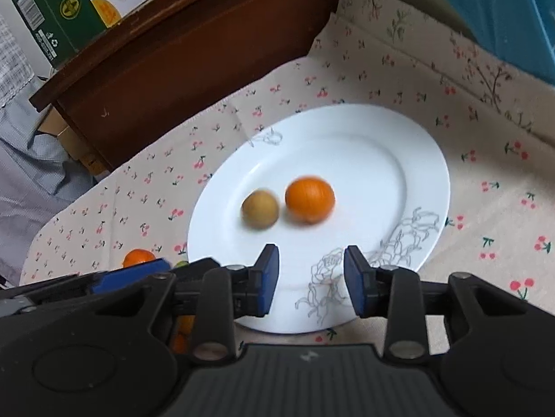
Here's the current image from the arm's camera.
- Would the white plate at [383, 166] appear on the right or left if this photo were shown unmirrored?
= right
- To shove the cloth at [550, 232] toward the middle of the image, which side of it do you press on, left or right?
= right
